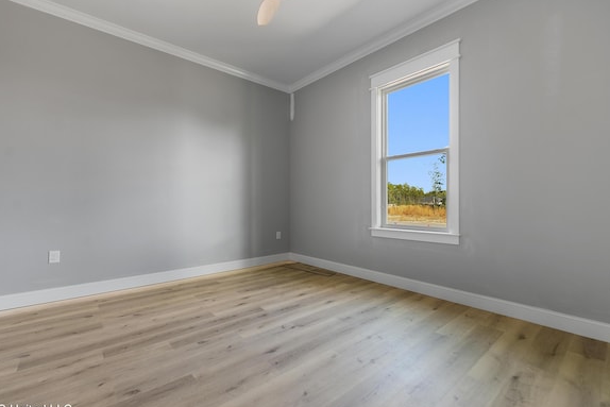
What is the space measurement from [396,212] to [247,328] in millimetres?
1930

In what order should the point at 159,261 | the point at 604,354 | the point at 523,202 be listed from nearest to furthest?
the point at 604,354, the point at 523,202, the point at 159,261

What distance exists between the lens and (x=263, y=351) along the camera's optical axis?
5.55 feet

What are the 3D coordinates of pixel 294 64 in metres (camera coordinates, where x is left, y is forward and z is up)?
(0.12, 3.62, 1.81)

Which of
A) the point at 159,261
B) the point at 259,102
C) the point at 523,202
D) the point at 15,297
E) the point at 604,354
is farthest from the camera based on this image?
the point at 259,102

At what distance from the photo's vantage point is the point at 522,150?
6.64 feet

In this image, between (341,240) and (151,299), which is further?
(341,240)

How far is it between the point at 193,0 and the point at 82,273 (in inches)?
108

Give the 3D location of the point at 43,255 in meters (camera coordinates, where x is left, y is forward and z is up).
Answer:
(2.33, 2.61, -0.47)

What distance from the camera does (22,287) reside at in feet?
8.30

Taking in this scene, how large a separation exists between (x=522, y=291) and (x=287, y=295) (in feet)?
6.39

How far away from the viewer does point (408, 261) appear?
278cm

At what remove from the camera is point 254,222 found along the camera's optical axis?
399cm

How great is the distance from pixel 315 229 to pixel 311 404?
9.01 ft

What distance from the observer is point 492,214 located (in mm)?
2180

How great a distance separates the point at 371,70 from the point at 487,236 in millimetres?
2158

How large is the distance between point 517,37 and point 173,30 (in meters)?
3.20

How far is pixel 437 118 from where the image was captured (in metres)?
2.64

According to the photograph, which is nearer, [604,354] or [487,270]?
[604,354]

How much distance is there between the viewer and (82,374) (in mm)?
1502

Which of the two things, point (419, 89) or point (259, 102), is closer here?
point (419, 89)

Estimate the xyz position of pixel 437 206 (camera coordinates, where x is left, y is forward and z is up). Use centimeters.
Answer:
(-129, 263, -3)

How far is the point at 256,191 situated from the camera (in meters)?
4.03
